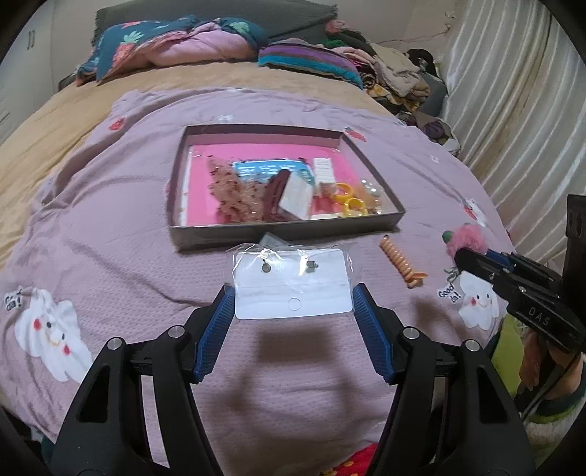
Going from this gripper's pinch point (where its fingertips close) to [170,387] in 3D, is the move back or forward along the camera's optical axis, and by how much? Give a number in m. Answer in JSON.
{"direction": "back", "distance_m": 0.083}

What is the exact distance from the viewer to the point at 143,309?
0.167 metres

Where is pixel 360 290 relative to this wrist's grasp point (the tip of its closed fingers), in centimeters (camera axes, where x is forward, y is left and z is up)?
(-2.2, -3.5, 0.6)

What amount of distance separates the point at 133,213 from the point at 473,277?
520 mm

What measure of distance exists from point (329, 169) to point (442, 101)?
2.002 m

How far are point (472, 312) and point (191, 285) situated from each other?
0.383m

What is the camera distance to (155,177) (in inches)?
10.64

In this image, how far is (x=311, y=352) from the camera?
18.4cm

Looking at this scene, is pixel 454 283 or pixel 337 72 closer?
pixel 454 283

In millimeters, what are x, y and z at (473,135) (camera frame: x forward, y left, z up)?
(1208, -1401, 760)

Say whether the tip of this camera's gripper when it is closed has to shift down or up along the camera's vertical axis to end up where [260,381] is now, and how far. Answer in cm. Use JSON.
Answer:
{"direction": "down", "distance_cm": 8.9}

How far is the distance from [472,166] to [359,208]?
161.3 cm

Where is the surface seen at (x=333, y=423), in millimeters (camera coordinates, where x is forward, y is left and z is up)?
(144, -36, -167)

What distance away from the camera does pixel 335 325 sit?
8.09 inches

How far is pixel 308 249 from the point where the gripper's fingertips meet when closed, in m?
0.027

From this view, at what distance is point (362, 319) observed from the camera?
0.318ft

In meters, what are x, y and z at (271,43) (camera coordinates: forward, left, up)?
(0.967, 0.124, 1.111)

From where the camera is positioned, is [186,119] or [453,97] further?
[453,97]

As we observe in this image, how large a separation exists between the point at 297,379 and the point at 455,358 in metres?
0.143

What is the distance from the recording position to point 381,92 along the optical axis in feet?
4.648

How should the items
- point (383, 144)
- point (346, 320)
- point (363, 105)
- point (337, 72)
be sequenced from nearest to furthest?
point (346, 320) → point (383, 144) → point (363, 105) → point (337, 72)

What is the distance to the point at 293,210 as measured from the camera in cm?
26.5

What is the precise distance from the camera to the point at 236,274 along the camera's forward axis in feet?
0.398

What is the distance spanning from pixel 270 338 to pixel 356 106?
82.5cm

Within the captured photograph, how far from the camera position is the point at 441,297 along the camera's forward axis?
25.2 cm

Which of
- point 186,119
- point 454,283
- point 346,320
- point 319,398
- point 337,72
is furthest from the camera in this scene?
point 337,72

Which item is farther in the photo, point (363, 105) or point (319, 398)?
point (363, 105)
